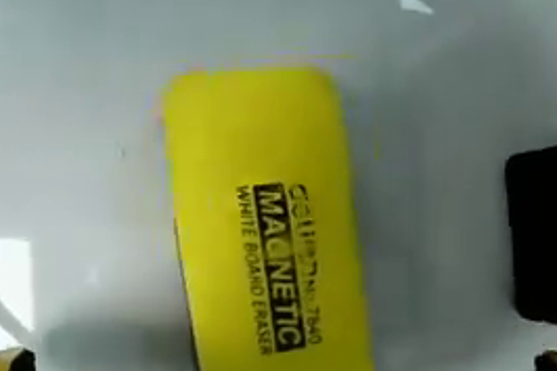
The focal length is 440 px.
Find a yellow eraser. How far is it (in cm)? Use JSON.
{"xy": [258, 143], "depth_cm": 11.8}
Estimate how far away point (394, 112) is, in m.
0.158
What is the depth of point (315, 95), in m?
0.123
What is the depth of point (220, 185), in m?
0.115
